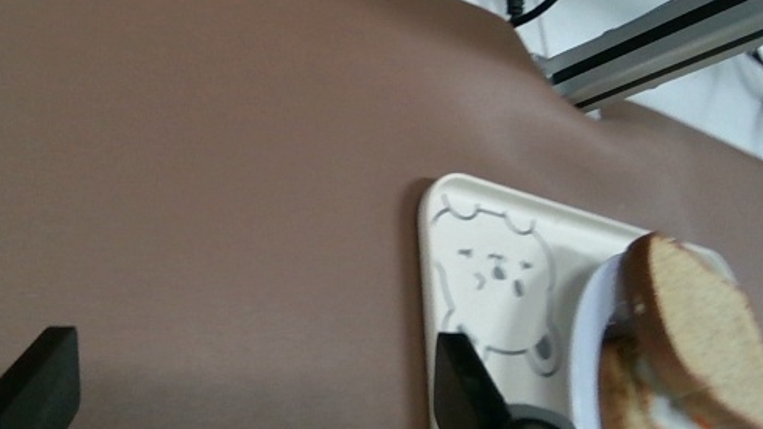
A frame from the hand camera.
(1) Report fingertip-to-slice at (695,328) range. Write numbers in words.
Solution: thirty-two centimetres
